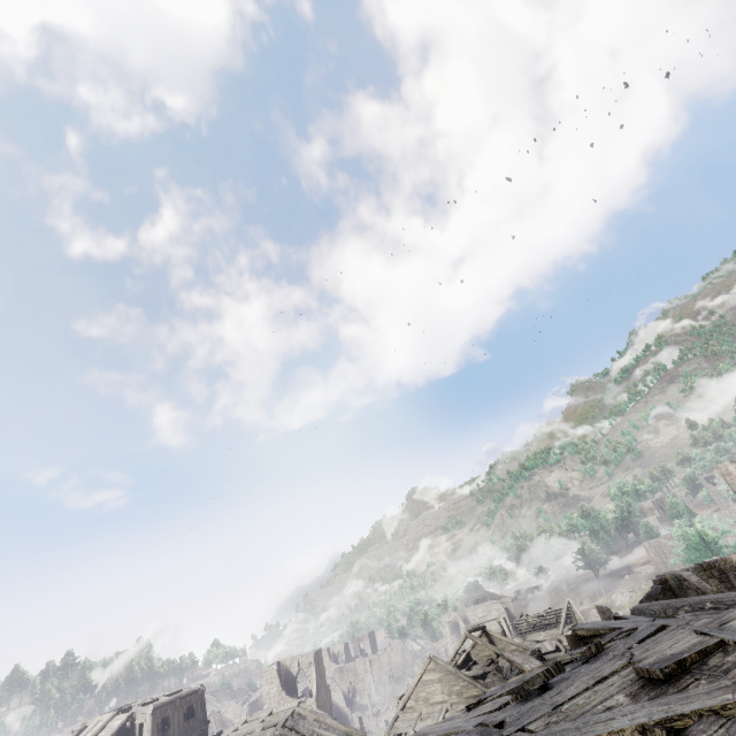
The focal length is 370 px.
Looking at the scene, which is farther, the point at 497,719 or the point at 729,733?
the point at 497,719

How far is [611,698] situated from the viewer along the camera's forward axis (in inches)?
173

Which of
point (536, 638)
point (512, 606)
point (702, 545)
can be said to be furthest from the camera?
point (512, 606)

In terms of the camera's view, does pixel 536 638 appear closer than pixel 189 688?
No

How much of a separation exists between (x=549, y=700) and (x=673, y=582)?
1207 inches

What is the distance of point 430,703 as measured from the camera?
29.3 meters

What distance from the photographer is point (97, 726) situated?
31.9 m

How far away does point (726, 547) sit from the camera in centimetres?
5175

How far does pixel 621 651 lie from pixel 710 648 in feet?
3.72

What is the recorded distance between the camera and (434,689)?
2944 cm

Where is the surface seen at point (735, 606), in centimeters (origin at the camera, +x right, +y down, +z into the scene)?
(730, 474, 732)

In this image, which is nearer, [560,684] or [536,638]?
[560,684]

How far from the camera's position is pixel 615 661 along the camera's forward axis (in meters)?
5.21

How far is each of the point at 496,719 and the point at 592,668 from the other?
1572 millimetres

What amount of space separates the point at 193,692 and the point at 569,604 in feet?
149

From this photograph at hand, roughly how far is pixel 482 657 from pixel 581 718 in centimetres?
4619

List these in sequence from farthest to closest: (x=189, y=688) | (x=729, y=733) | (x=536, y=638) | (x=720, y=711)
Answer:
(x=536, y=638) > (x=189, y=688) > (x=720, y=711) > (x=729, y=733)

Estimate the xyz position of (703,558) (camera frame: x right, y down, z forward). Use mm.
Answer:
(48422, 27492, 53156)

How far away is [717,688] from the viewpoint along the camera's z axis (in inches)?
142

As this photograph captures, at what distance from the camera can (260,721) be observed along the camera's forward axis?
29.2 metres

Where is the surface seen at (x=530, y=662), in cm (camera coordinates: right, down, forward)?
(353, 641, 799)

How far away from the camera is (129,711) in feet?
108

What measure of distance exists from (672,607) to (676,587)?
2503 centimetres
